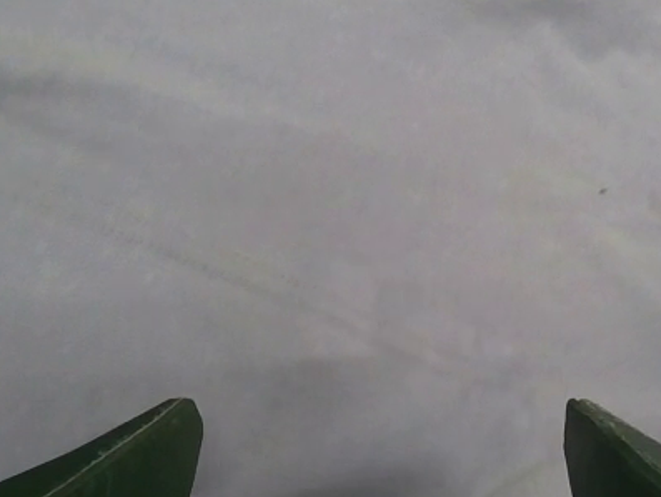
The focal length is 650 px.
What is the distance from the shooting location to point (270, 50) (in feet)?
0.70

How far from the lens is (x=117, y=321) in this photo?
0.573ft

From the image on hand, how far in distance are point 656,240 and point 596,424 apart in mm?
169

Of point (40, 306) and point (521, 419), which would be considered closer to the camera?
point (40, 306)

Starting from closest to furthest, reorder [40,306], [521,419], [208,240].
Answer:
[40,306], [208,240], [521,419]

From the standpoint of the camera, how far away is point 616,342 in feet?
0.78

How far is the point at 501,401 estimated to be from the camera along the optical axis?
0.693 feet

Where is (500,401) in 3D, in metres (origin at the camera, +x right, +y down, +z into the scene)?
(0.057, 0.051, 0.211)

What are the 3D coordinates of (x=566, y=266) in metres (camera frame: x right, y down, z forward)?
(0.089, 0.006, 0.237)

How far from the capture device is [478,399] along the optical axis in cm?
20.8

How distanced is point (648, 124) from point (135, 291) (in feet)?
0.74

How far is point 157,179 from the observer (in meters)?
0.19

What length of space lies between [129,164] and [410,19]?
11.5 cm

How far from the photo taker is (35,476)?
10.1 centimetres

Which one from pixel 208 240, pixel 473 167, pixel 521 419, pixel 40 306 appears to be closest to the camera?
pixel 40 306

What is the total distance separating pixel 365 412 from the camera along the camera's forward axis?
0.19 meters

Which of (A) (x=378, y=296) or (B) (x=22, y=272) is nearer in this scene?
(B) (x=22, y=272)

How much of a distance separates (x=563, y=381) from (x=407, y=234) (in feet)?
0.26

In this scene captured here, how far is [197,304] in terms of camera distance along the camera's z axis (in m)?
0.18

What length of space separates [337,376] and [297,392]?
13 mm

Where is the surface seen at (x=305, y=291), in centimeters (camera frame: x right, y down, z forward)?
(-0.7, 1.3, 19.6)

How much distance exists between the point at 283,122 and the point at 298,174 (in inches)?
0.67

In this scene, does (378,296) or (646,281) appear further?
(646,281)
